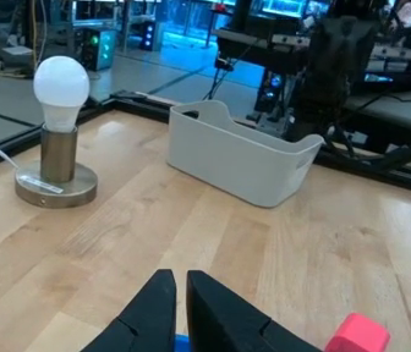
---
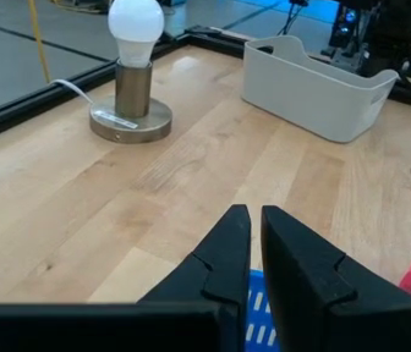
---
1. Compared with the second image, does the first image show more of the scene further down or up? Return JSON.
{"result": "up"}
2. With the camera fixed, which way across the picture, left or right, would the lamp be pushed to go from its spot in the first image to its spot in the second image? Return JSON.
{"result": "right"}
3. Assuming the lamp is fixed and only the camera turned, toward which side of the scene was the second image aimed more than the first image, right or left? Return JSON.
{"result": "left"}
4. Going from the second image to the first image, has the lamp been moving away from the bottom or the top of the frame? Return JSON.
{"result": "the top"}
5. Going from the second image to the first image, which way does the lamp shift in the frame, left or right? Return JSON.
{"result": "left"}
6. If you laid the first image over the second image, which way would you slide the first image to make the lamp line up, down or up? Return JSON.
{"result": "up"}
